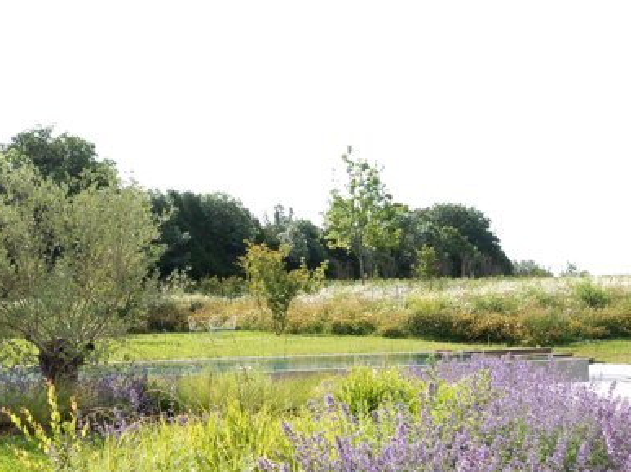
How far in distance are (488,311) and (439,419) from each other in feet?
58.1

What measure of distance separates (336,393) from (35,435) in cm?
298

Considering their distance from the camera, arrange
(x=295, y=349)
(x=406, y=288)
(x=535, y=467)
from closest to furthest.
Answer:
(x=535, y=467)
(x=295, y=349)
(x=406, y=288)

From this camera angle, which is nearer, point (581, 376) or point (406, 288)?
point (581, 376)

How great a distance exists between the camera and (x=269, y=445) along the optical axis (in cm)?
494

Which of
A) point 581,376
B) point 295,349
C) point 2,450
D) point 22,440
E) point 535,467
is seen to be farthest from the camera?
point 295,349

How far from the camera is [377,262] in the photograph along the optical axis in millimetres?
47786

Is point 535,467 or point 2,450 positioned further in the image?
point 2,450

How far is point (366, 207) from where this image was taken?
3587 cm

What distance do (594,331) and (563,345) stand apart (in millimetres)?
1446

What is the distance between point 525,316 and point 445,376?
13.7 m

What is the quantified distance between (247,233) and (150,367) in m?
38.0

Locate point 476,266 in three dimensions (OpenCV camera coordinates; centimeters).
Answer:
(1266, 244, 7197)

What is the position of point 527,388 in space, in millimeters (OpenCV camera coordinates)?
(1531, 1105, 6559)

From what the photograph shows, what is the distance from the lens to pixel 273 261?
22.3 meters

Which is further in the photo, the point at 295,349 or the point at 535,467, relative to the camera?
the point at 295,349

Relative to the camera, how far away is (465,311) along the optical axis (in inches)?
893

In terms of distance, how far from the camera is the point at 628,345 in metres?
21.1

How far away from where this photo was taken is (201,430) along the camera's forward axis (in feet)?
17.4

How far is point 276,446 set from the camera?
4.90m

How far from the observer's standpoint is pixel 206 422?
6.10 metres

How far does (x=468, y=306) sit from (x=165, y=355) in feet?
31.0

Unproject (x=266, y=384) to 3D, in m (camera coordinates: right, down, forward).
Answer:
(-0.49, 1.51, 9.20)
